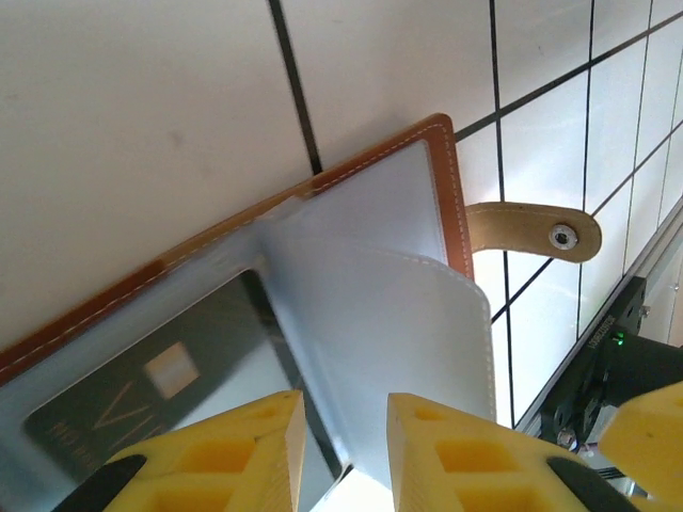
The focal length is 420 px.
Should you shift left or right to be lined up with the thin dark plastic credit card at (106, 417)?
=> Pretty sure it's left.
